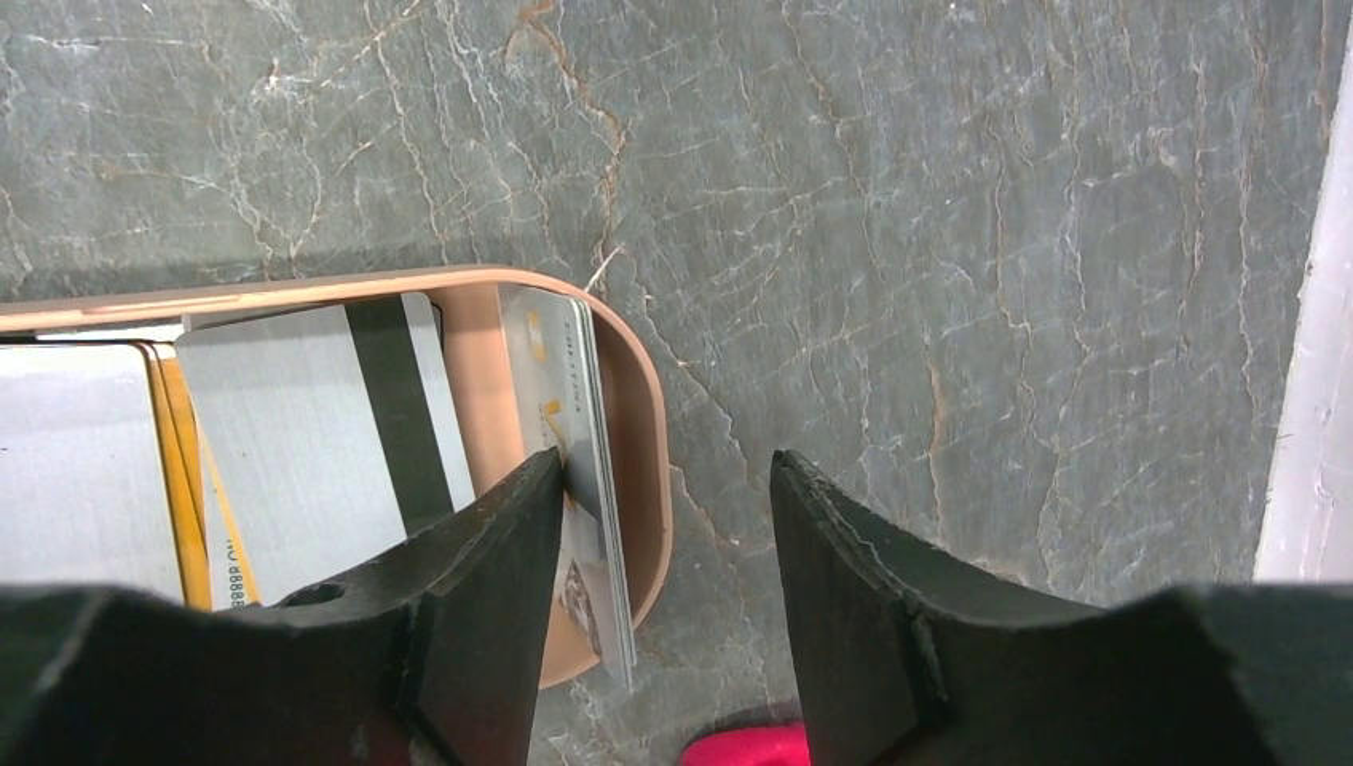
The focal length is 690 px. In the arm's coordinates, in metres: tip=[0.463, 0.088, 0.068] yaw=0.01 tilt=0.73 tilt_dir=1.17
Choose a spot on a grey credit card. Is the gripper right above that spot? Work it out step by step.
Grey credit card: pixel (548, 318)
Going straight down, the gripper lands at: (643, 441)
Error right in the picture ~ -0.022 m
Error up in the picture ~ 0.030 m
Picture right, in the arm's axes = (cos(yaw), sin(yaw)) = (cos(0.01), sin(0.01)) = (1.000, 0.010)
Picture up, in the arm's axes = (-sin(yaw), cos(yaw)) = (-0.010, 1.000)
Move = error right * picture right + error up * picture up = -0.022 * (1.000, 0.010) + 0.030 * (-0.010, 1.000) = (-0.022, 0.030) m
New position = tip + move = (0.463, 0.088) + (-0.022, 0.030) = (0.441, 0.118) m
Length of the move = sqrt((-0.022)**2 + 0.030**2) = 0.037 m
Lined up (within 0.02 m)? 0.037 >= 0.02, so no
